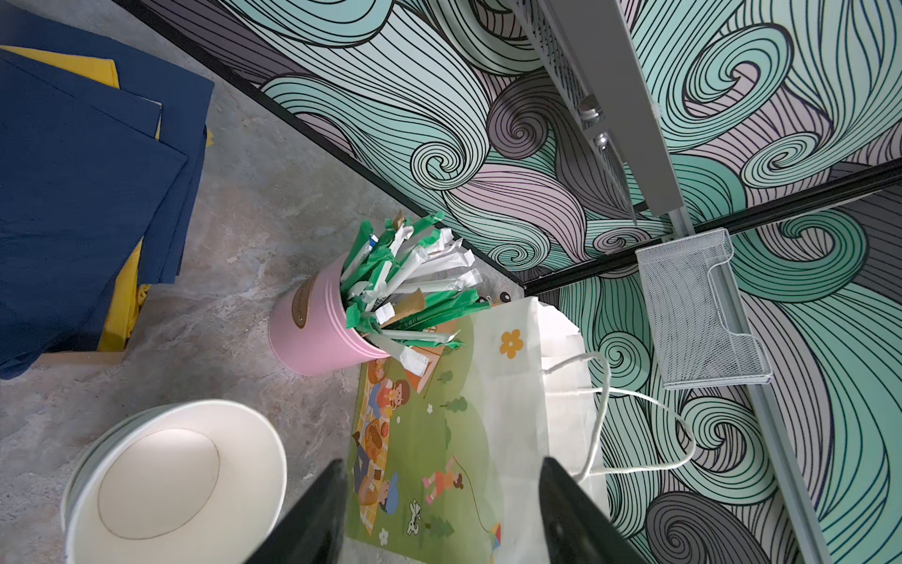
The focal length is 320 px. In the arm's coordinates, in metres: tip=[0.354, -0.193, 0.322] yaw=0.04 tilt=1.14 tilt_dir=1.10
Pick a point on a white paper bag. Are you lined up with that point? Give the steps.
White paper bag: at (487, 415)
Spot straight below the gripper: (227, 463)
Offset right in the picture ≈ 0.165 m
Offset up in the picture ≈ 0.032 m
Picture right, in the arm's axes = (cos(yaw), sin(yaw)) = (cos(0.04), sin(0.04)) = (0.999, 0.040)
Picture up, in the arm's axes = (-sin(yaw), cos(yaw)) = (-0.040, 0.999)
Move = offset right × picture right + offset up × picture up = 0.165 × (0.999, 0.040) + 0.032 × (-0.040, 0.999) = (0.164, 0.039) m
New position = tip + move = (0.354, -0.193) + (0.164, 0.039) = (0.518, -0.154) m
Length of the move = √(0.164² + 0.039²) = 0.169 m
Lined up (within 0.02 m)? 0.169 ≥ 0.02, so no
